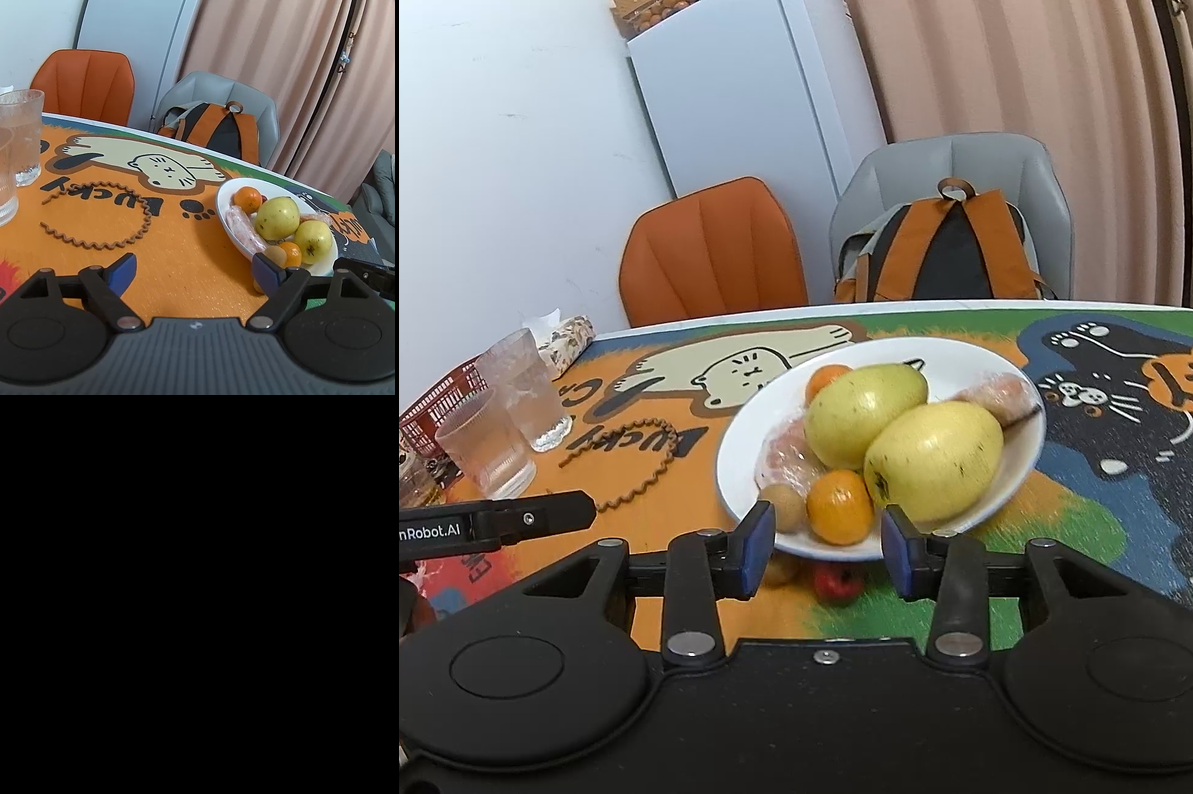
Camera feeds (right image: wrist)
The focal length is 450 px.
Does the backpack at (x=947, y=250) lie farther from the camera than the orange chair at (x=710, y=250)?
No
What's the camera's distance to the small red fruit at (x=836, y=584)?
The scene depth at the small red fruit at (x=836, y=584) is 20.9 cm.
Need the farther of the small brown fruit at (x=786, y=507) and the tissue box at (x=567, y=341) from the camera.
Of the pair the small brown fruit at (x=786, y=507) and the tissue box at (x=567, y=341), the one farther out is the tissue box.
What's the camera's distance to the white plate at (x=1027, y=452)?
The z-distance from the camera to the white plate at (x=1027, y=452) is 21.6 cm.
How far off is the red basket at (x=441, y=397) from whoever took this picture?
Along the camera's viewing axis, the red basket at (x=441, y=397) is 56.5 cm out.
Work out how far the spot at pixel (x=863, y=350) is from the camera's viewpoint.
The camera is separated from the spot at pixel (x=863, y=350) by 35.5 cm.
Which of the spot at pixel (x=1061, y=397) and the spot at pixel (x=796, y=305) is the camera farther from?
In terms of distance to the camera, between the spot at pixel (x=1061, y=397) and the spot at pixel (x=796, y=305) the larger belongs to the spot at pixel (x=796, y=305).
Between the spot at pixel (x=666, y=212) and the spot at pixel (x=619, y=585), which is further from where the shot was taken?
In terms of distance to the camera, between the spot at pixel (x=619, y=585) and the spot at pixel (x=666, y=212) the larger belongs to the spot at pixel (x=666, y=212).
